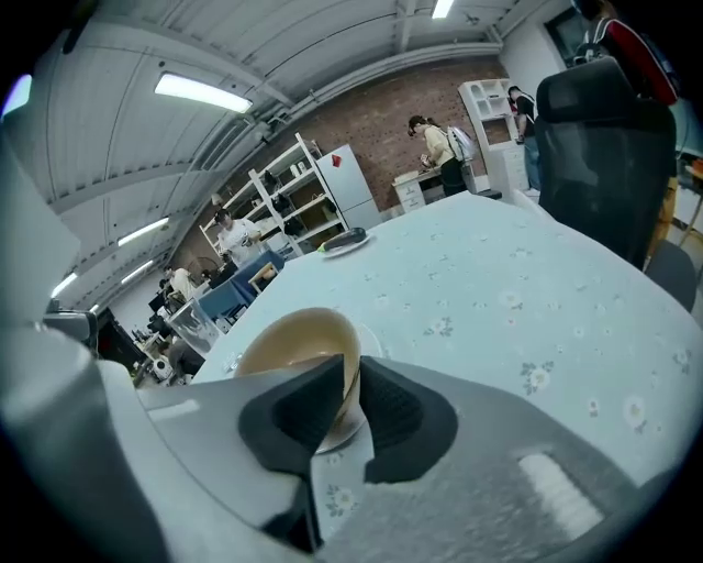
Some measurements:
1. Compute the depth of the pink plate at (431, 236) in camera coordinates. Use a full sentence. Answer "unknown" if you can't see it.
unknown
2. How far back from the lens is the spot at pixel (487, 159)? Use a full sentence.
The camera sees the spot at pixel (487, 159) at a depth of 1.95 m.
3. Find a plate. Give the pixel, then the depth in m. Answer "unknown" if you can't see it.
(349, 249), 0.43 m
